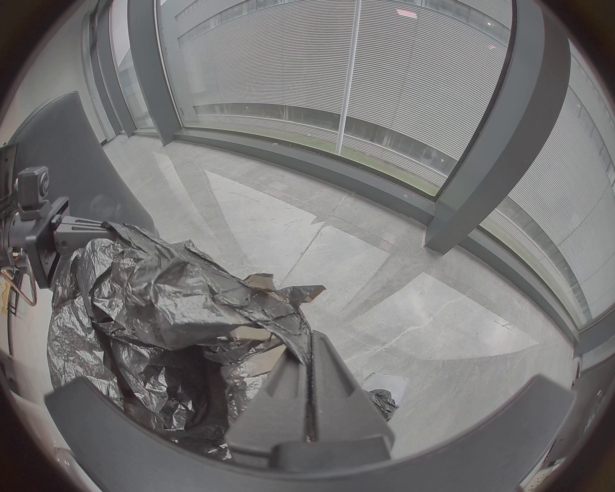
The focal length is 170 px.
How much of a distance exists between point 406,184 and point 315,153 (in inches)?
12.52

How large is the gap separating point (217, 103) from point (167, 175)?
388 mm

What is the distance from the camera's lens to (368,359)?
257 millimetres

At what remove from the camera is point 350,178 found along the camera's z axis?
1.533 feet

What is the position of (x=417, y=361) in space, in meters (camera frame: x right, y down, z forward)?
(0.217, 0.227, 0.249)

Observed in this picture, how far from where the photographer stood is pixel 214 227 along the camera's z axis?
407 millimetres

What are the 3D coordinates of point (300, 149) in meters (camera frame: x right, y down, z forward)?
(-0.025, -0.348, 0.547)

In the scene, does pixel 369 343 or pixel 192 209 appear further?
pixel 192 209

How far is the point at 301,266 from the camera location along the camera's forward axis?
1.169 ft

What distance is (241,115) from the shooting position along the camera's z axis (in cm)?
55.2

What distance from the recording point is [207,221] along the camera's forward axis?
41.6cm

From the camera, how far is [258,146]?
560 mm

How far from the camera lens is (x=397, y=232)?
1.366 ft

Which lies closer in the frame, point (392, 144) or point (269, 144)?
point (392, 144)

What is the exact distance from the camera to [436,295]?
322 millimetres

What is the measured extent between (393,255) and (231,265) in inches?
14.96

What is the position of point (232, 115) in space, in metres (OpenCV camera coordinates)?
(-0.325, -0.567, 0.568)

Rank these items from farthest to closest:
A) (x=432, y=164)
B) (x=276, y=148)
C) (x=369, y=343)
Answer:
(x=276, y=148) → (x=432, y=164) → (x=369, y=343)

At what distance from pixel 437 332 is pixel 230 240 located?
523 mm

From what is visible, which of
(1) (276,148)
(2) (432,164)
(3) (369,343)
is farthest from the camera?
(1) (276,148)

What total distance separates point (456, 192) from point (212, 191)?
2.285 feet

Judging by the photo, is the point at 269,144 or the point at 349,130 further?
the point at 269,144

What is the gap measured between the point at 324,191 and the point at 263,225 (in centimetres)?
21.5
